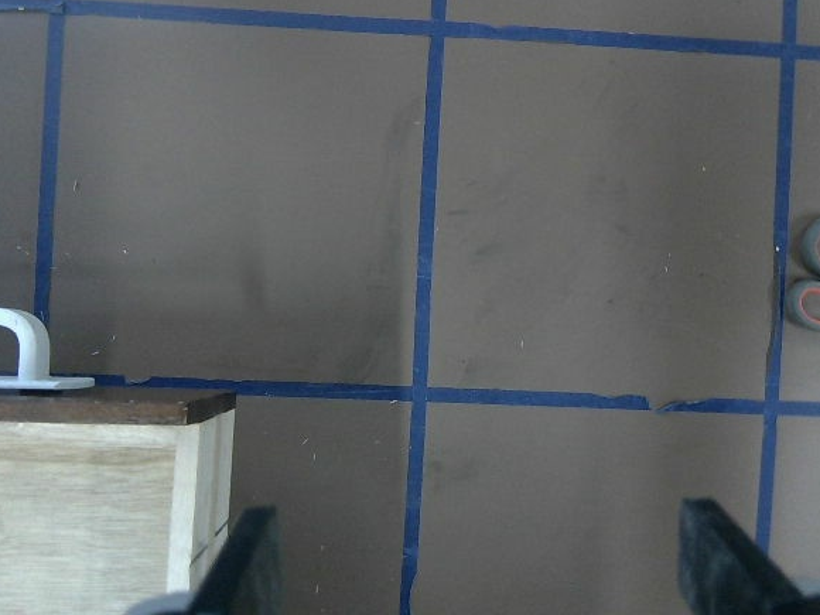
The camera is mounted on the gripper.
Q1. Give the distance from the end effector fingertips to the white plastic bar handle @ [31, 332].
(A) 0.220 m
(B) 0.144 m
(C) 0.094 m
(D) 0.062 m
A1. (A)

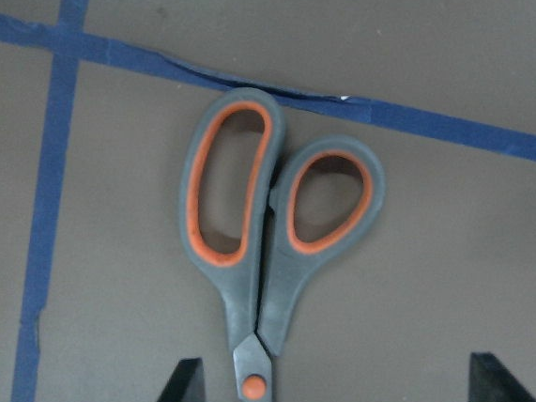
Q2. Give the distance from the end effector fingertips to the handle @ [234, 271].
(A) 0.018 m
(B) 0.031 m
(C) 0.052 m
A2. (C)

